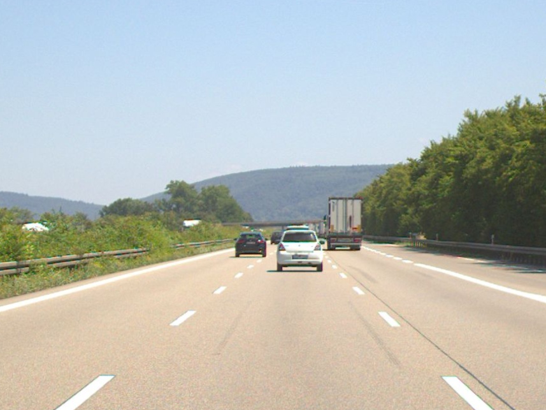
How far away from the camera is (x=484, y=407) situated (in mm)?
18678

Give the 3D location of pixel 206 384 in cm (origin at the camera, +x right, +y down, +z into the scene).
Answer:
(-63, 171, 2090)

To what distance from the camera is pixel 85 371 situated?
74.7 feet

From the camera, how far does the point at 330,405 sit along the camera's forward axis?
18841 mm

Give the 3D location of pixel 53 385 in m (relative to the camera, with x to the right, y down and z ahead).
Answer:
(-2.07, 1.69, 20.57)

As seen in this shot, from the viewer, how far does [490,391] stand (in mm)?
20406

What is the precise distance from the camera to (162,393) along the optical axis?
65.2 ft

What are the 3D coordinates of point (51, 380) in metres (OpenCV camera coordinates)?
(-2.20, 1.73, 21.63)

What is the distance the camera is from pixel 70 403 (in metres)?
18.8

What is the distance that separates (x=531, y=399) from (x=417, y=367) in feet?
15.6

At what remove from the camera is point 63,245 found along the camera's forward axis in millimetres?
63941

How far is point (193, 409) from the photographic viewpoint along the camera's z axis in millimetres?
18232

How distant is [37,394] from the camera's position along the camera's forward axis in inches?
767
